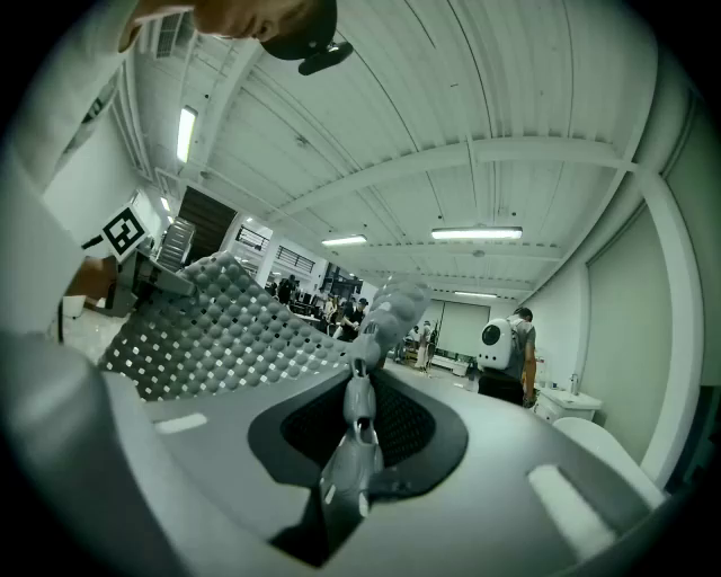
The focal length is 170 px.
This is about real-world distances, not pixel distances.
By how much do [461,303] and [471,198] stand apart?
2.867 metres

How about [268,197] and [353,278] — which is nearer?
[268,197]

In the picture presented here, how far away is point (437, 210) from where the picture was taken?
2.027 metres

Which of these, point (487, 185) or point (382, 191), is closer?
point (487, 185)

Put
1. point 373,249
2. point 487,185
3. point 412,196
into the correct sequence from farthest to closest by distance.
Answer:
point 373,249 > point 412,196 > point 487,185

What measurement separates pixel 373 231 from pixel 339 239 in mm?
637

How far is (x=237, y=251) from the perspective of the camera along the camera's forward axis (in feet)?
10.993

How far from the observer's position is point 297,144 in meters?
1.565

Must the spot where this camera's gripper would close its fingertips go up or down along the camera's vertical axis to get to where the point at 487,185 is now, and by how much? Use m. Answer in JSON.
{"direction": "up", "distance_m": 1.104}

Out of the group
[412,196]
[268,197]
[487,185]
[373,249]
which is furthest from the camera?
[373,249]

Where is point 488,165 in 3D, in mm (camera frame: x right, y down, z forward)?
(1160, -1134, 1168)

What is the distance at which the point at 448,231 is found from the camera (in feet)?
6.226

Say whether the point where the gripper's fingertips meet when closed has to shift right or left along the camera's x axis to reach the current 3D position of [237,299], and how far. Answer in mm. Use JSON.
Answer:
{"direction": "left", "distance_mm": 242}

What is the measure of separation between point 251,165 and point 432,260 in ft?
11.695

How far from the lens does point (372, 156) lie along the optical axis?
1.555 metres

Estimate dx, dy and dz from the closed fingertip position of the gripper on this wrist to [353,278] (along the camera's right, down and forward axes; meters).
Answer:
(-0.238, -0.242, 3.884)

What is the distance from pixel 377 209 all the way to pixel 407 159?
991 millimetres

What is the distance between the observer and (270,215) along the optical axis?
10.421ft

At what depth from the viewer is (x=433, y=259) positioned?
324.2 cm

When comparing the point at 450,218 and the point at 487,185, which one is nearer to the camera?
the point at 487,185

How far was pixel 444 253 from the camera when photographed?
273.4 cm

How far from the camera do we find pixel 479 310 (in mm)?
3522

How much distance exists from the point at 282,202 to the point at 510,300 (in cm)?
510.6

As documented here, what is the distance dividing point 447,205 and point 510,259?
1.541 metres

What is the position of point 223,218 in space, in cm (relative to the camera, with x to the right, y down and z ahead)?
(-306.0, -150.8, 295.7)

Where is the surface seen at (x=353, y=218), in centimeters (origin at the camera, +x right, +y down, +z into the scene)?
(-17.5, -115.9, 273.9)

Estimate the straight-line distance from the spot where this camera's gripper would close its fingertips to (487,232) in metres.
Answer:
2.173
